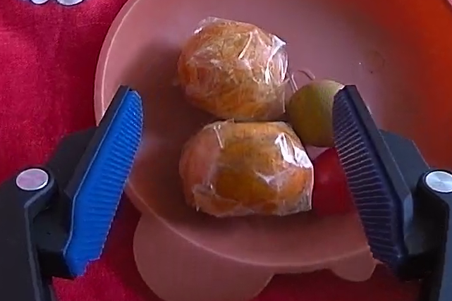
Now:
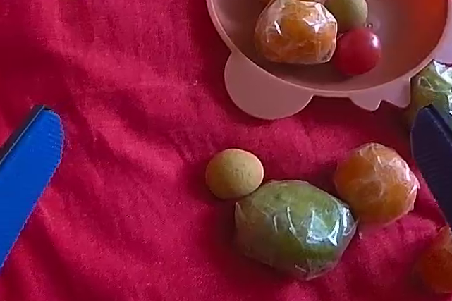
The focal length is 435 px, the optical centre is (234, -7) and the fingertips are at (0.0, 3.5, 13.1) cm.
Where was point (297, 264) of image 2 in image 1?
out of view
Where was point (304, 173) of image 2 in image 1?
out of view
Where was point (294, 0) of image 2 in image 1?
[240, 127]
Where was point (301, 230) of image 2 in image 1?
out of view
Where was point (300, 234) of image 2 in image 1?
out of view
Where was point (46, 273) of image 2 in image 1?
out of view
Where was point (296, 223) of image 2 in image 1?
out of view
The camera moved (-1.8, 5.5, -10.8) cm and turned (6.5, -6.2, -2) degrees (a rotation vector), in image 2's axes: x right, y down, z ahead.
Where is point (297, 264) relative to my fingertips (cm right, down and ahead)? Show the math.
Match in image 1: out of view, so can't triangulate
Depth by eye ≈ 15.9 cm
Right of the camera ≈ 2.7 cm
Down from the camera ≈ 11.7 cm
Offset = (right, down, depth) − fingertips = (2.7, 11.7, 15.9) − (0.0, 3.5, 13.1) = (2.7, 8.2, 2.8) cm
Is that point where the fingertips would close? no
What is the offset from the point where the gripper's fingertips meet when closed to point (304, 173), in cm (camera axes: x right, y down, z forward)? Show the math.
Match in image 1: out of view, so can't triangulate
Depth by eye ≈ 20.5 cm
Right of the camera ≈ 3.6 cm
Down from the camera ≈ 9.2 cm
Offset = (right, down, depth) − fingertips = (3.6, 9.2, 20.5) − (0.0, 3.5, 13.1) = (3.6, 5.7, 7.4) cm
Is that point where the fingertips would close? no
